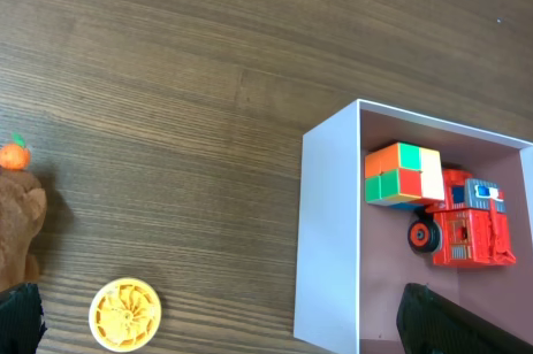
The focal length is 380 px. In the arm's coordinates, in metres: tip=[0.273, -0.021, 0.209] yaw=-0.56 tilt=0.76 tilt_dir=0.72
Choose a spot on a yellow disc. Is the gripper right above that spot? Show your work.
Yellow disc: pixel (124, 313)
Where the gripper would land: (146, 280)
Error right in the image ≈ -0.017 m
Error up in the image ≈ -0.022 m
Image right, in the arm's axes = (cos(yaw), sin(yaw)) = (cos(-0.56), sin(-0.56)) = (0.847, -0.531)
Image up, in the arm's axes = (-sin(yaw), cos(yaw)) = (0.531, 0.847)
Move = error right × image right + error up × image up = -0.017 × (0.847, -0.531) + (-0.022) × (0.531, 0.847) = (-0.026, -0.010) m
Goal = tip + move = (0.273, -0.021) + (-0.026, -0.010) = (0.247, -0.031) m
Length of the move = √((-0.026)² + (-0.010)²) = 0.028 m
Lined up (within 0.02 m)? 0.028 ≥ 0.02, so no
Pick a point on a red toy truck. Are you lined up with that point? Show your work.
Red toy truck: pixel (459, 231)
Where the gripper would land: (146, 280)
Error right in the image ≈ 0.272 m
Error up in the image ≈ 0.044 m
Image right, in the arm's axes = (cos(yaw), sin(yaw)) = (cos(-0.56), sin(-0.56)) = (0.847, -0.531)
Image up, in the arm's axes = (-sin(yaw), cos(yaw)) = (0.531, 0.847)
Move = error right × image right + error up × image up = 0.272 × (0.847, -0.531) + 0.044 × (0.531, 0.847) = (0.254, -0.107) m
Goal = tip + move = (0.273, -0.021) + (0.254, -0.107) = (0.527, -0.128) m
Length of the move = √(0.254² + (-0.107)²) = 0.276 m
Lined up (within 0.02 m)? 0.276 ≥ 0.02, so no
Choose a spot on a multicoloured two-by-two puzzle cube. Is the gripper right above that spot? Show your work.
Multicoloured two-by-two puzzle cube: pixel (403, 176)
Where the gripper would land: (146, 280)
Error right in the image ≈ 0.217 m
Error up in the image ≈ 0.092 m
Image right, in the arm's axes = (cos(yaw), sin(yaw)) = (cos(-0.56), sin(-0.56)) = (0.847, -0.531)
Image up, in the arm's axes = (-sin(yaw), cos(yaw)) = (0.531, 0.847)
Move = error right × image right + error up × image up = 0.217 × (0.847, -0.531) + 0.092 × (0.531, 0.847) = (0.233, -0.037) m
Goal = tip + move = (0.273, -0.021) + (0.233, -0.037) = (0.506, -0.058) m
Length of the move = √(0.233² + (-0.037)²) = 0.236 m
Lined up (within 0.02 m)? 0.236 ≥ 0.02, so no
